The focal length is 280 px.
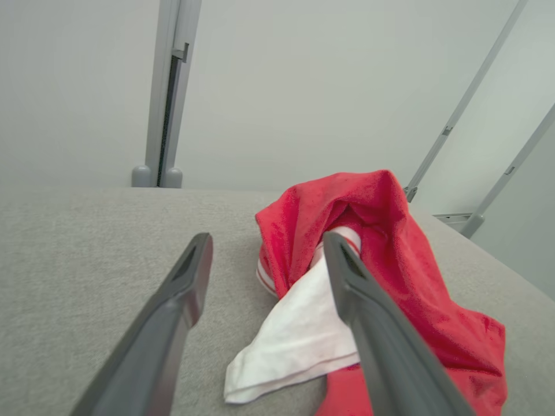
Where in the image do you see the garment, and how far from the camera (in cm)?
(411,259), 17.1 cm

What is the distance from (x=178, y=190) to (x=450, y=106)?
106.0cm

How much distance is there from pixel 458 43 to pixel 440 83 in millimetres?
121

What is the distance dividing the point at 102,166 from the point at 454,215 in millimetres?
1683

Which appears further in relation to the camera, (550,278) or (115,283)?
(550,278)

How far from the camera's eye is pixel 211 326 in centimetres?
19.0

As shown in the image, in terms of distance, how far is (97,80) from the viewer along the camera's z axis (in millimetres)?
510

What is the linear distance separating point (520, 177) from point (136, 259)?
129.9 centimetres

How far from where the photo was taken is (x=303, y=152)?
0.84m

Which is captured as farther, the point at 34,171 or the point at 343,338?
the point at 34,171

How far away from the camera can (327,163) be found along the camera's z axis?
91.2 centimetres

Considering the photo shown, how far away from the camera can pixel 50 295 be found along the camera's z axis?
0.567ft

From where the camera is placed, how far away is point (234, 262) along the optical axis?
256 millimetres

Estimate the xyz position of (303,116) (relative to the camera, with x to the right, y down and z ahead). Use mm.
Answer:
(70, -246, 769)

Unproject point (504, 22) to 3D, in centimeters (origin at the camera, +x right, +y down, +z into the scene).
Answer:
(74.3, -60.8, 91.3)

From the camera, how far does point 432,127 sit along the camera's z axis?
1053mm

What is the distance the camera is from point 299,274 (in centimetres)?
19.5

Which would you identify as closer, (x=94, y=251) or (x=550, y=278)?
(x=94, y=251)
